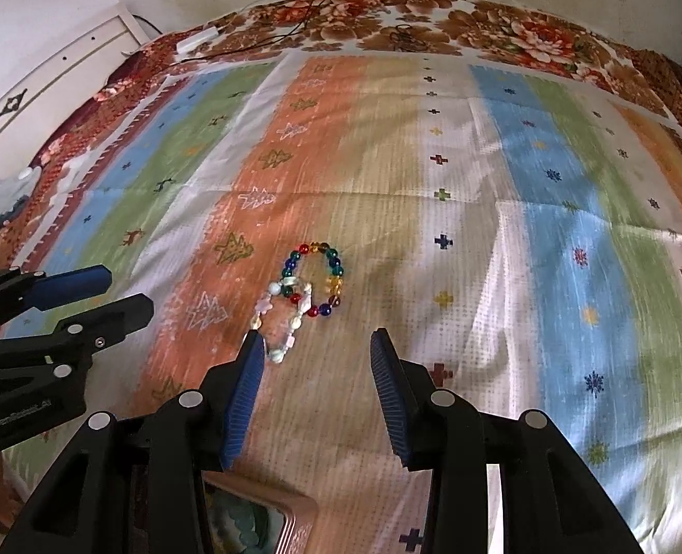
Is it more than 0.1 metres from the camera to the point at (228, 506)?
Answer:
Yes
Distance from the point at (421, 282) to the point at (485, 18)? Tell me briefly.
Answer:
About 0.777 metres.
Camera-to-point at (278, 207) range? Tell me briefly.
Answer:
0.313 metres or so.
How far is the point at (485, 18) from me, looking through this camera? Tell me briefly.
Answer:
0.540 metres.
Need depth of the point at (149, 400) from the camera. Answer in a sentence.
Answer:
It's about 0.210 metres away.
How much farther than the point at (384, 282) is the point at (308, 195) from the camera? Tell me briefly.
Answer:
Approximately 0.063 metres.
What is the depth value of the point at (421, 282)? Answer in a sentence.
Answer:
It's roughly 0.247 metres from the lens.
